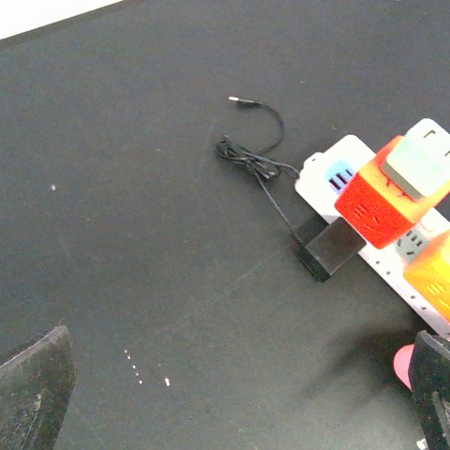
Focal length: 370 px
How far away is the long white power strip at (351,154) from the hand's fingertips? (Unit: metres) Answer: 0.260
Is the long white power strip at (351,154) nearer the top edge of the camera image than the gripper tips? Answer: yes
